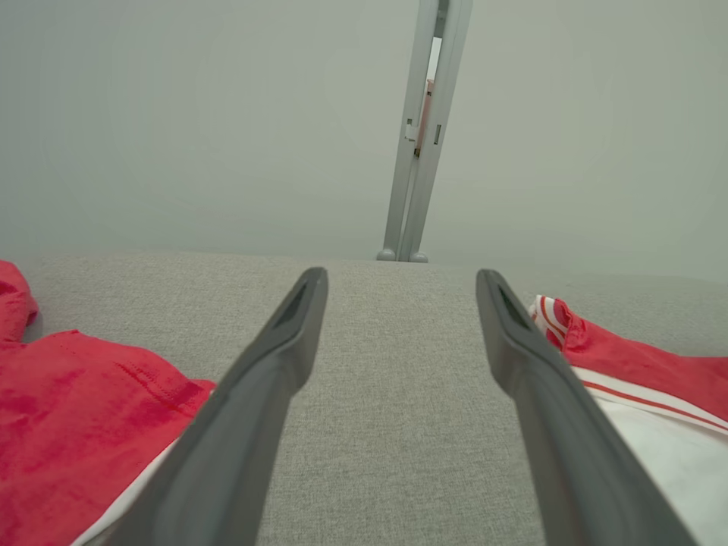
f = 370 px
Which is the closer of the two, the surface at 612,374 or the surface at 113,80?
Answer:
surface at 612,374
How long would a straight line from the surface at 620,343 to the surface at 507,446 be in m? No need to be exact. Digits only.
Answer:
0.12
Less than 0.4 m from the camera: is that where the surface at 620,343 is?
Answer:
Yes
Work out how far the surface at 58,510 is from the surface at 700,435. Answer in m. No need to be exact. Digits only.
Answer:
0.38
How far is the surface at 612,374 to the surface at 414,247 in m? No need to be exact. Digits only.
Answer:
0.54
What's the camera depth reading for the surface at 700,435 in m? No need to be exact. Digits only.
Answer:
0.24
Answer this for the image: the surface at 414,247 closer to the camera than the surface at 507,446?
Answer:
No
